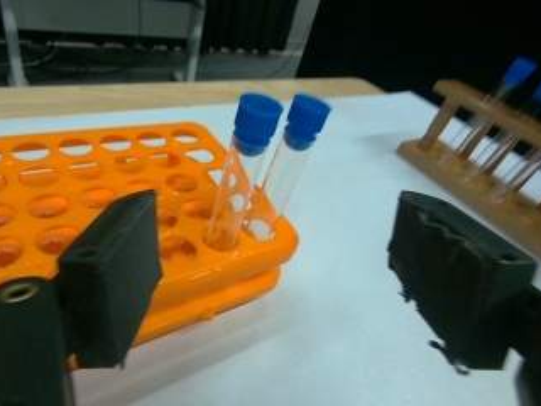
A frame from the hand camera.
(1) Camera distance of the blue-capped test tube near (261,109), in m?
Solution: Looks like 0.128 m.
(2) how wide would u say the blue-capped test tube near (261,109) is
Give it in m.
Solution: Close to 0.014 m.
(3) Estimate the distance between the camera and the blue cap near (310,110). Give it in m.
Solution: It's about 0.144 m away.
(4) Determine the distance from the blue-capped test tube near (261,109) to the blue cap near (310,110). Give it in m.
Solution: Close to 0.026 m.
